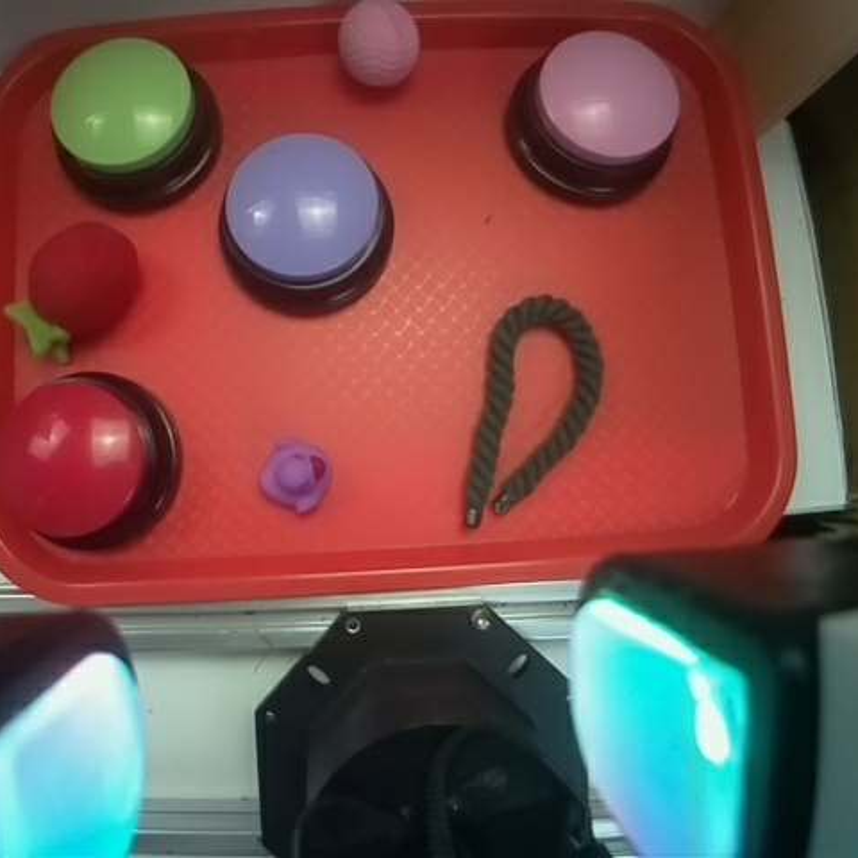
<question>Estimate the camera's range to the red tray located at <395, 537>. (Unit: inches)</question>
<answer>The camera is 11.3 in from the red tray located at <395, 537>.</answer>
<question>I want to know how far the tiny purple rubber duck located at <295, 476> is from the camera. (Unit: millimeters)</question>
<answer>Estimated at 268 mm.</answer>
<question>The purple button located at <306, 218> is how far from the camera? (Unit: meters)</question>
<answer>Somewhere near 0.262 m.</answer>
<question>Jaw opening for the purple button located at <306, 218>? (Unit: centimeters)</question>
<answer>That'd be about 7.5 cm.</answer>
